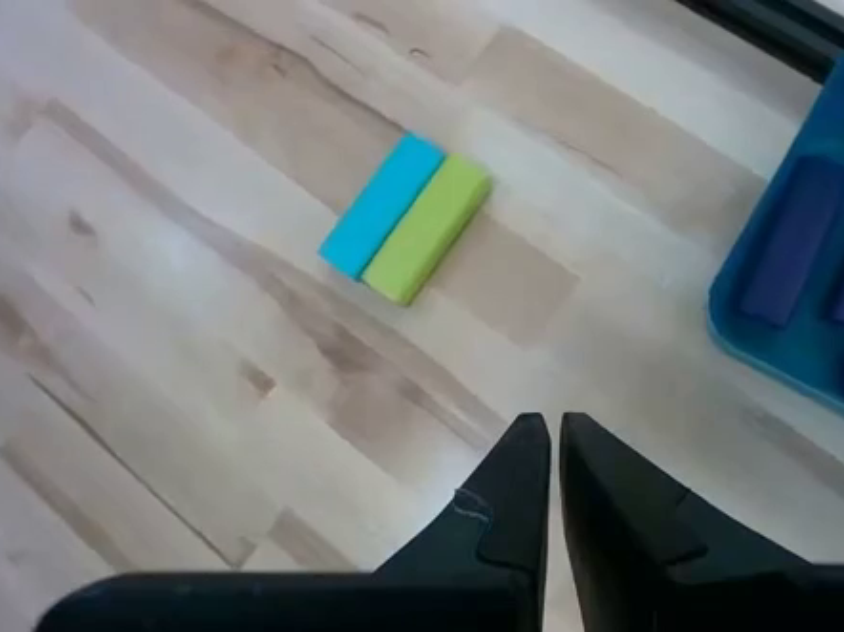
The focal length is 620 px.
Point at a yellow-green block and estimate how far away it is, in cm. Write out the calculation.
Pixel: (451, 199)
Edge pixels: (382, 293), (475, 164)
Size in pixels = √((475 − 382)² + (293 − 164)²) = 159 px
Actual size ≈ 7.6 cm
Distance from the camera = focal length × actual size ÷ size in pixels = 620 × 7.6 ÷ 159 = 29.6 cm
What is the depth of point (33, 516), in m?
0.333
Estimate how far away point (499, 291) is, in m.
0.304
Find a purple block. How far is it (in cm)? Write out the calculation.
Pixel: (802, 210)
Edge pixels: (756, 316), (829, 160)
Size in pixels = √((829 − 756)² + (316 − 160)²) = 172 px
Actual size ≈ 7.7 cm
Distance from the camera = focal length × actual size ÷ size in pixels = 620 × 7.7 ÷ 172 = 27.8 cm
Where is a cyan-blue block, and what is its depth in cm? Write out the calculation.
Pixel: (358, 237)
Edge pixels: (335, 268), (427, 141)
Size in pixels = √((427 − 335)² + (268 − 141)²) = 157 px
Actual size ≈ 7.7 cm
Distance from the camera = focal length × actual size ÷ size in pixels = 620 × 7.7 ÷ 157 = 30.4 cm
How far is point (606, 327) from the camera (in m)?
0.294
